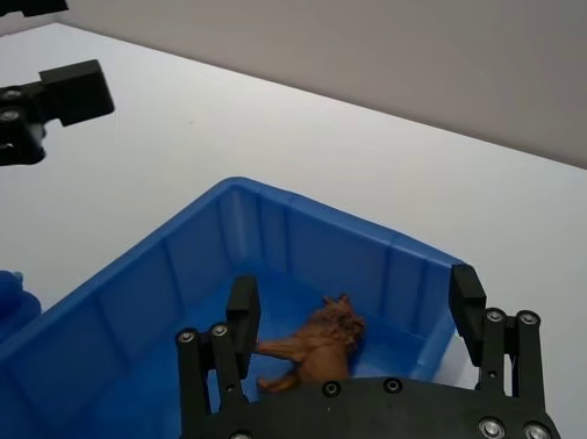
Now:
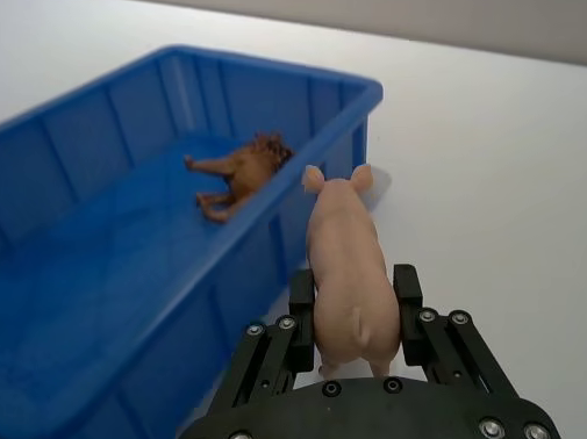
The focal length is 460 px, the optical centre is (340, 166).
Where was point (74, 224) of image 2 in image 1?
[121, 400]
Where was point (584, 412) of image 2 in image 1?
out of view
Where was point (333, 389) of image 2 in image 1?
on the gripper
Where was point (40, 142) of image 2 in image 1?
[93, 319]
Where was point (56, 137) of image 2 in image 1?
[110, 309]
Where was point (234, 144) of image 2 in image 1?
[291, 287]
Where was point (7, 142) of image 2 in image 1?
[60, 330]
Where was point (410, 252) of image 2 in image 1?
out of view
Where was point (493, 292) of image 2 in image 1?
out of view
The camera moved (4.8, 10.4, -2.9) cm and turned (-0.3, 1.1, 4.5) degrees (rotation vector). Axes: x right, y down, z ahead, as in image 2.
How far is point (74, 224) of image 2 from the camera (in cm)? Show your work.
In image 1: (121, 400)
Lens distortion: small
With the camera's turn undone = (121, 400) rotated by (0.3, -1.1, -4.5) degrees = (130, 416)
Shift in y = 416 - 224 = 192 px
Pixels from centre = 416 - 166 = 250 px
Depth = (focal length * move down - pixels from centre * move ahead) / shift = (460 * 10.4 - 250 * (-2.9)) / 192 = (4784 - (-725)) / 192 = 5509 / 192 = 28.7 cm
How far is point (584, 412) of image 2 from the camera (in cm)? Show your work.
In image 1: out of view, so can't triangulate
Estimated depth ~ 19.4 cm
